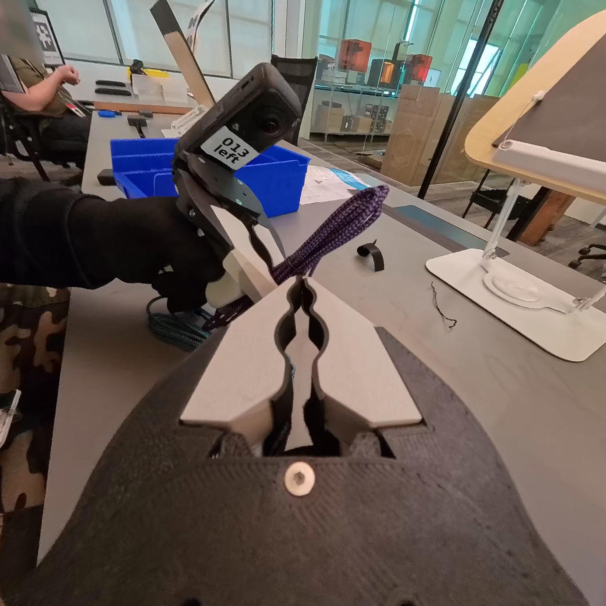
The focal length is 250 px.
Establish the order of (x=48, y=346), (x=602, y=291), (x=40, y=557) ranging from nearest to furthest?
(x=40, y=557) → (x=48, y=346) → (x=602, y=291)

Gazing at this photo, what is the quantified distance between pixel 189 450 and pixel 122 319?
0.275 m

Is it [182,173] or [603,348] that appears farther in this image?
[603,348]

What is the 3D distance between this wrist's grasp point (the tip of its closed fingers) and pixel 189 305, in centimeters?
14.2

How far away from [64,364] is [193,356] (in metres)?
0.234

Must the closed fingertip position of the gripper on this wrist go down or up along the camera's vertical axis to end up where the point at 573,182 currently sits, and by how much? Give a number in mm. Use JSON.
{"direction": "up", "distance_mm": 114}

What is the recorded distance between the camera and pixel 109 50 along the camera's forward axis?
11.036 feet

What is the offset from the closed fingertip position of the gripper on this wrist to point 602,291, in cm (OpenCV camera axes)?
(36.8, 0.1, 16.1)

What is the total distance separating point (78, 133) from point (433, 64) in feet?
18.282

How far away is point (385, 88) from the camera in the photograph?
4.655m

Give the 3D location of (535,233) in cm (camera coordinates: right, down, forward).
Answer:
(200.4, -60.0, 219.2)

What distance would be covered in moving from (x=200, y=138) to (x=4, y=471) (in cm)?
30.6

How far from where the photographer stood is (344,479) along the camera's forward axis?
4.9 cm

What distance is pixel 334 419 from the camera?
71 mm

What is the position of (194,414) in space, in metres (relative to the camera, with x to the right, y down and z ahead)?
(-0.028, 0.028, 0.065)

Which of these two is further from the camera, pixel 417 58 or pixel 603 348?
pixel 417 58

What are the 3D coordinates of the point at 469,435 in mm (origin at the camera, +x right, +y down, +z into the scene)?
(40, 32, 61)

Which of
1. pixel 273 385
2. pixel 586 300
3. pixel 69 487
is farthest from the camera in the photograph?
pixel 586 300

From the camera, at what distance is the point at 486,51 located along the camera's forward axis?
3759 mm

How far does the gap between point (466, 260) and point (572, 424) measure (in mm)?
286

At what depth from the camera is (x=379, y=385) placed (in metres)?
0.073

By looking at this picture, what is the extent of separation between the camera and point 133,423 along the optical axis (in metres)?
0.063

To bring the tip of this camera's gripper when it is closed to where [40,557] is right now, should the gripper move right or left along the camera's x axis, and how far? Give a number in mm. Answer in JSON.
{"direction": "left", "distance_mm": 146}

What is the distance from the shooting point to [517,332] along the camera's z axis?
1.063 feet

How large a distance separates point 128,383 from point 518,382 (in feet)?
1.246

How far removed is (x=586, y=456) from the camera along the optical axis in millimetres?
215
